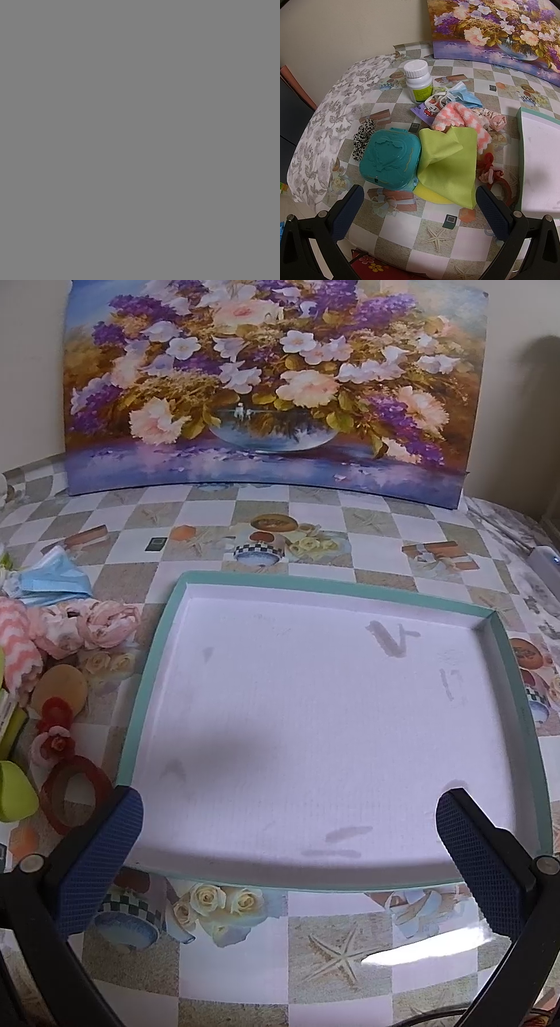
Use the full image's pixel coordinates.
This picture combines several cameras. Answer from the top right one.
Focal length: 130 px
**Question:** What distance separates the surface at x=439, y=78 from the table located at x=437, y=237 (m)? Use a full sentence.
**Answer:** A string stretched from the surface at x=439, y=78 to the table located at x=437, y=237 would measure 0.395 m.

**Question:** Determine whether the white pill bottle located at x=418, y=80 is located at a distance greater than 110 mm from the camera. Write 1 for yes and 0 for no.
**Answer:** 1

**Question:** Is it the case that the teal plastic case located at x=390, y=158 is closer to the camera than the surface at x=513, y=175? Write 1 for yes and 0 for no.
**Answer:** 1

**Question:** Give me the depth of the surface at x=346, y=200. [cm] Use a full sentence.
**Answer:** From the lens, the surface at x=346, y=200 is about 7.4 cm away.

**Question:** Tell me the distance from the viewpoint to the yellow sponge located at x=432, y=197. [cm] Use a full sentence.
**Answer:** The distance from the camera to the yellow sponge located at x=432, y=197 is 18.7 cm.

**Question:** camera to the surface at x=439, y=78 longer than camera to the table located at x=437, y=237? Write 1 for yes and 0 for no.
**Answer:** 1

